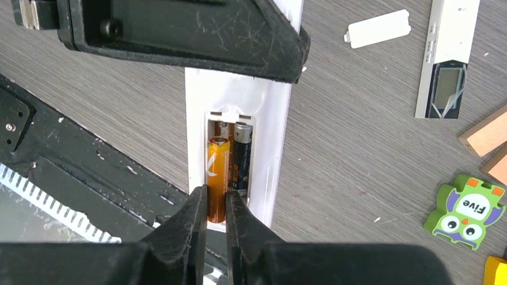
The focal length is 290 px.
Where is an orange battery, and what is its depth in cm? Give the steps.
Position in the image: (218, 171)
Edges: (215, 223), (219, 136)
Apparent size = √((219 - 215)² + (223 - 136)²) = 87 px
Actual size ≈ 4.3 cm
Depth = focal length · actual size / apparent size = 290 · 4.3 / 87 = 14.3 cm
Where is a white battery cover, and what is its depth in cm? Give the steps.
Position in the image: (378, 28)
Edges: (374, 18), (380, 41)
Apparent size = √((380 - 374)² + (41 - 18)²) = 24 px
Actual size ≈ 2.4 cm
Depth = focal length · actual size / apparent size = 290 · 2.4 / 24 = 29.0 cm
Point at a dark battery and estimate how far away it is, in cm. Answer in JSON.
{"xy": [242, 162], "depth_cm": 14.1}
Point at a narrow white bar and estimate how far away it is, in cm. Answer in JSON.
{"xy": [451, 54], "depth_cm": 26.5}
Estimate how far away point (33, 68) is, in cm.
35.3
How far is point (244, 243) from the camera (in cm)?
7.9
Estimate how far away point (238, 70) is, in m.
0.110
